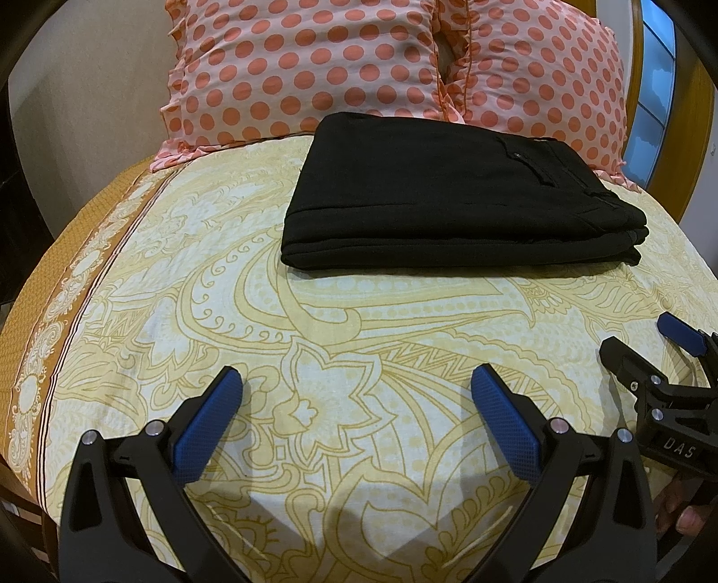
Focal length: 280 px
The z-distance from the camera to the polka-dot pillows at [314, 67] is 276 millimetres.
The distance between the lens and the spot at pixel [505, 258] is 146 millimetres.
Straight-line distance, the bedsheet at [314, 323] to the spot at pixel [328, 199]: 81 millimetres.
